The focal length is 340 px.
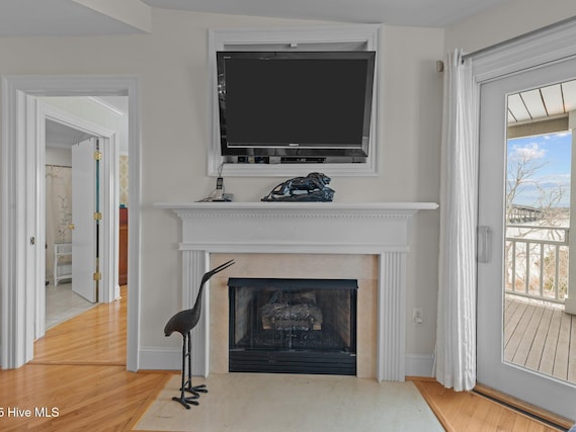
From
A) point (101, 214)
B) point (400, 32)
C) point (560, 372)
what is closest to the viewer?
point (560, 372)

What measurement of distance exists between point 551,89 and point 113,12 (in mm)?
2643

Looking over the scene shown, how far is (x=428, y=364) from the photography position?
2.25 metres

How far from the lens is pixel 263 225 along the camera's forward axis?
223 cm

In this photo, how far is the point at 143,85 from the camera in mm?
2313

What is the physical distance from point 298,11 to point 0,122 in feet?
7.19

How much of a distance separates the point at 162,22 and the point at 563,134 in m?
2.60

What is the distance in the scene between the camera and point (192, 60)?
2297 millimetres

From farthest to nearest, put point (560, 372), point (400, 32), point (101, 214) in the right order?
point (101, 214), point (400, 32), point (560, 372)

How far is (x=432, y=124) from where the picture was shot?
88.0 inches

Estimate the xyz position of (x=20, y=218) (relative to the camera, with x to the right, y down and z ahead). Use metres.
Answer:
(-1.89, 0.01, 2.39)

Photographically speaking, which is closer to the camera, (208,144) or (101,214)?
(208,144)

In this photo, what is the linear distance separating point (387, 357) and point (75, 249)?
12.1 ft

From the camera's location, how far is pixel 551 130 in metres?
1.93

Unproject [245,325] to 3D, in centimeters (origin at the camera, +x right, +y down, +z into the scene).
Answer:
(-30, 77, 236)

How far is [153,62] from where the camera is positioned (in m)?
2.31

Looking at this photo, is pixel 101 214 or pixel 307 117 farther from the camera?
pixel 101 214

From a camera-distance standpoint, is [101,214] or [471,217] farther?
[101,214]

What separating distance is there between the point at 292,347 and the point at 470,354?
3.72 feet

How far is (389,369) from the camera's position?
220 centimetres

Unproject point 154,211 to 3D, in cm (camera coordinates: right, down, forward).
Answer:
(-92, -3, 233)

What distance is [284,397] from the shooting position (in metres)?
2.00

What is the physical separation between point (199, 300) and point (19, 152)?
67.3 inches
